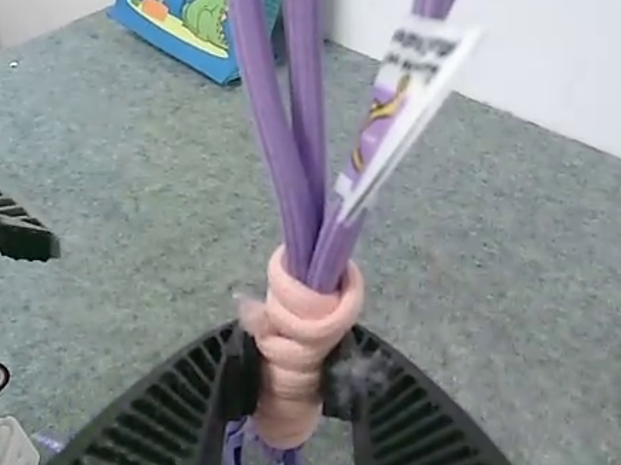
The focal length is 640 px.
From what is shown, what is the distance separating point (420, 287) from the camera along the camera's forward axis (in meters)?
0.456

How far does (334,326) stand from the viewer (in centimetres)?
10.2

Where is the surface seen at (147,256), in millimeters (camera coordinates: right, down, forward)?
(-121, 18, 483)

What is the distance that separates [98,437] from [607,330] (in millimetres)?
411

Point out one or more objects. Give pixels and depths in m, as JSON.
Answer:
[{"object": "pink knot", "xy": [302, 332], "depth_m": 0.102}]

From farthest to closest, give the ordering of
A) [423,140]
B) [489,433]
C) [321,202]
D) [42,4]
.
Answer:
[42,4], [423,140], [489,433], [321,202]

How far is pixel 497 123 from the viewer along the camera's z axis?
1.955ft

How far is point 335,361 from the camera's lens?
10.4 centimetres

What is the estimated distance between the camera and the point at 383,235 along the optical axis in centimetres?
49.4

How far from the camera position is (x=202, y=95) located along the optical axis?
63.7 cm

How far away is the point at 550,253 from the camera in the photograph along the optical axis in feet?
1.563

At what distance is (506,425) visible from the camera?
37.9 cm

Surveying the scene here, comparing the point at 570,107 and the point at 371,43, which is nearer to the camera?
the point at 570,107

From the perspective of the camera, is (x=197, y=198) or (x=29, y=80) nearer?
(x=197, y=198)

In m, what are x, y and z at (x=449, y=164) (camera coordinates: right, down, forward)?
(0.121, -0.060, 0.555)

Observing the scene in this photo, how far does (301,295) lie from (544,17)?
517 millimetres

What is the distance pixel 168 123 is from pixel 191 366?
1.736 feet

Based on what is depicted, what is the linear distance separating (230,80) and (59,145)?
172 mm
